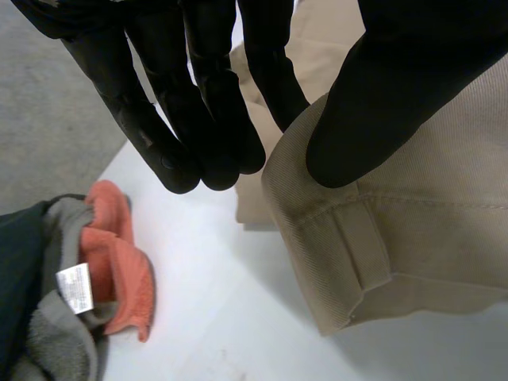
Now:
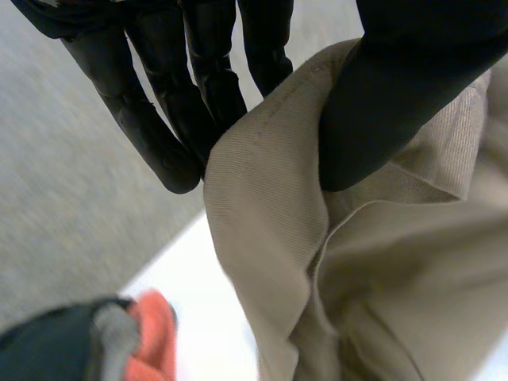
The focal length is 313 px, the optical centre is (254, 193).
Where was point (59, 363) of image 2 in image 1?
[19, 243]
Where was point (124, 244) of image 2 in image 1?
[73, 154]
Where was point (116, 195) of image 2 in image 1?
[50, 103]
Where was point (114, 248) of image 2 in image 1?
[63, 159]
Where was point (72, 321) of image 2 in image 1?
[27, 215]
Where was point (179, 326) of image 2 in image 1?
[134, 206]
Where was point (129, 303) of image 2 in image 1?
[83, 195]
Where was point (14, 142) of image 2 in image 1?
out of view
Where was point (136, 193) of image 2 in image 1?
[72, 99]
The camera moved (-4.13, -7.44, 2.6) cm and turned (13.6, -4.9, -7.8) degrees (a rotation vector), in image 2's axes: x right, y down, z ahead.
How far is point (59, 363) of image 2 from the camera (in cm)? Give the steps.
In image 1: (19, 243)
Lens distortion: small
With the camera's turn undone = (19, 243) rotated by (-13.6, 4.9, 7.8) degrees = (38, 286)
Parallax in y = 286 − 363 = -77 px
Pixels from centre = 286 − 193 = 93 px
Depth = (focal length × move down − pixels from centre × move ahead) / parallax = (313 × (-7.44) − 93 × 2.6) / (-77) = (-2328.72 − 241.8) / (-77) = -2570.52 / (-77) = 33.4 cm
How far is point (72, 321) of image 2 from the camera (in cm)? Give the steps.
In image 1: (27, 215)
Lens distortion: small
With the camera's turn undone = (27, 215) rotated by (-13.6, 4.9, 7.8) degrees = (53, 259)
Parallax in y = 259 − 321 = -62 px
Pixels from centre = 259 − 193 = 66 px
Depth = (focal length × move down − pixels from centre × move ahead) / parallax = (313 × (-7.44) − 66 × 2.6) / (-62) = (-2328.72 − 171.6) / (-62) = -2500.32 / (-62) = 40.3 cm
